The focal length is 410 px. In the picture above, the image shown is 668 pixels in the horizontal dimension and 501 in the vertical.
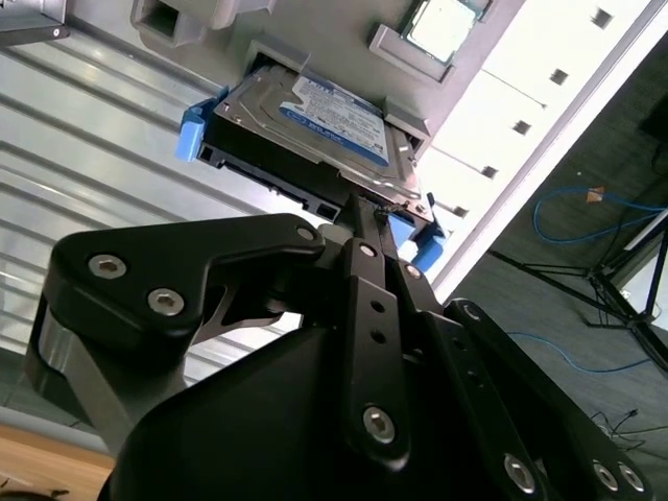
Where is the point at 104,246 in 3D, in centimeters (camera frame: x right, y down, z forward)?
(-4.3, 0.0, 7.8)

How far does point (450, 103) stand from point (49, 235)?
366 mm

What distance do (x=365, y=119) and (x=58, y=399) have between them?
210 mm

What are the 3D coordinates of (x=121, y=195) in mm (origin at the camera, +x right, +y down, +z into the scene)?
(-181, -45, 352)

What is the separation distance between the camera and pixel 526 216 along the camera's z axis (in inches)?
48.04

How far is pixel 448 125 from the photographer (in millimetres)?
305

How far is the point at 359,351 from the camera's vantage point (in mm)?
77

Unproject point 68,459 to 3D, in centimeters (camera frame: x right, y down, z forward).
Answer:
(-51.5, 41.3, 79.7)

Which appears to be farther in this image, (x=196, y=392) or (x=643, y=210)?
(x=643, y=210)

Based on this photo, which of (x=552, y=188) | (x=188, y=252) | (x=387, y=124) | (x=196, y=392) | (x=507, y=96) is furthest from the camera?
(x=552, y=188)

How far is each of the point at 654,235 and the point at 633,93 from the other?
0.37 meters

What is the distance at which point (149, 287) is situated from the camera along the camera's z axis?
2.91 inches

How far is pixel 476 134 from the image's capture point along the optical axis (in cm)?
30.8

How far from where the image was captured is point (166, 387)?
71 mm

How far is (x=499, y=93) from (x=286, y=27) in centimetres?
15.5

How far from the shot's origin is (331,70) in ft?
0.93

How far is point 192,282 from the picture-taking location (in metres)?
0.08

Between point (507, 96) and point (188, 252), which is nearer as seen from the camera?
point (188, 252)

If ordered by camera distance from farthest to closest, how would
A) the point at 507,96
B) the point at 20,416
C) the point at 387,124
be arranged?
1. the point at 20,416
2. the point at 507,96
3. the point at 387,124

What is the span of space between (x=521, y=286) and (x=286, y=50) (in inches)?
50.82

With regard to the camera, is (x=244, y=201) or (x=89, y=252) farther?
(x=244, y=201)

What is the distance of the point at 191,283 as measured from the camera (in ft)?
0.26

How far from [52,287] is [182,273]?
0.02m
